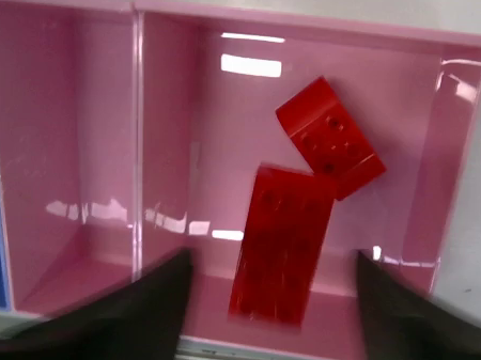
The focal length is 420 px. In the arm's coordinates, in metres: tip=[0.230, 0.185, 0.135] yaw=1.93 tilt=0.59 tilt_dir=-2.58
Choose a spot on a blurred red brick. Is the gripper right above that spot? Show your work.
Blurred red brick: pixel (280, 241)
Going straight down, the gripper lands at: (278, 241)
Error right in the image: about 0.001 m
Error up in the image: about 0.000 m
Image right, in the arm's axes = (cos(yaw), sin(yaw)) = (cos(1.93), sin(1.93)) = (-0.352, 0.936)
Image up, in the arm's axes = (-sin(yaw), cos(yaw)) = (-0.936, -0.352)
Move = error right * image right + error up * image up = 0.001 * (-0.352, 0.936) + 0.000 * (-0.936, -0.352) = (0.000, 0.001) m
New position = tip + move = (0.230, 0.185) + (0.000, 0.001) = (0.230, 0.186) m
Distance to move = sqrt(0.000^2 + 0.001^2) = 0.001 m
Lined up (within 0.02 m)? 0.001 < 0.02, so yes
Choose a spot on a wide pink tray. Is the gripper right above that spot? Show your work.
Wide pink tray: pixel (414, 90)
Going straight down, the gripper lands at: (278, 241)
Error right in the image: about 0.062 m
Error up in the image: about 0.055 m
Image right, in the arm's axes = (cos(yaw), sin(yaw)) = (cos(1.93), sin(1.93)) = (-0.352, 0.936)
Image up, in the arm's axes = (-sin(yaw), cos(yaw)) = (-0.936, -0.352)
Move = error right * image right + error up * image up = 0.062 * (-0.352, 0.936) + 0.055 * (-0.936, -0.352) = (-0.073, 0.039) m
New position = tip + move = (0.230, 0.185) + (-0.073, 0.039) = (0.157, 0.224) m
Distance to move = sqrt((-0.073)^2 + 0.039^2) = 0.083 m
Lined up (within 0.02 m)? 0.083 >= 0.02, so no
